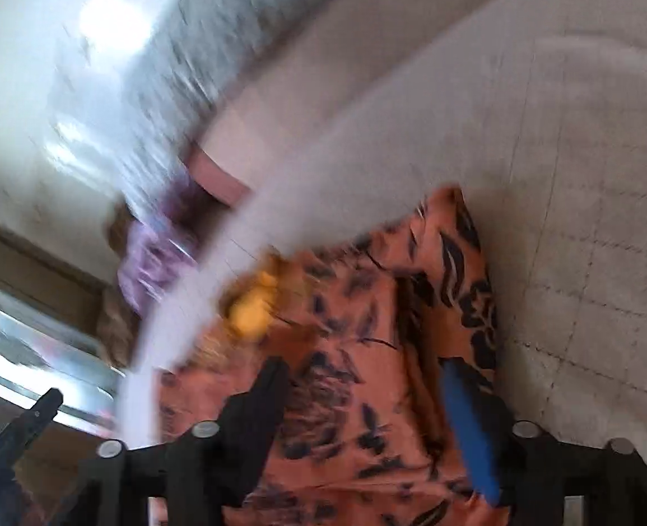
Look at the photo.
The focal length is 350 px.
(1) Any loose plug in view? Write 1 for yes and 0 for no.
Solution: 0
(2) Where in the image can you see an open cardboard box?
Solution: I don't see any open cardboard box in this image.
